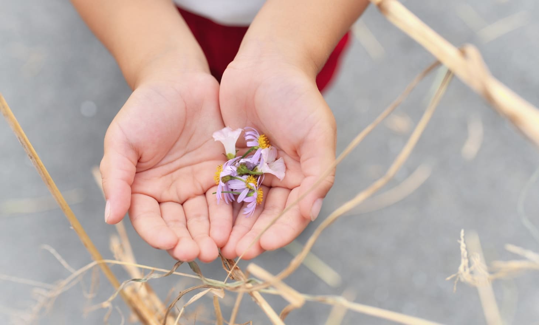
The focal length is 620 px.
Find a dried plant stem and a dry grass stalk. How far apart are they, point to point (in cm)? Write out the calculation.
Dried plant stem: pixel (345, 153), depth ≈ 36.0 cm
Dry grass stalk: pixel (368, 189), depth ≈ 34.3 cm
Difference across the image ≈ 2.3 cm
Depth difference = 36.0 − 34.3 = 1.7 cm
Distance = √(difference across the image² + depth difference²) = √(2.3² + 1.7²) = 2.9 cm
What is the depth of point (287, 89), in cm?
51.2
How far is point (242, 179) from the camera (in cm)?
52.5
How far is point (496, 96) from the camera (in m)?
0.309
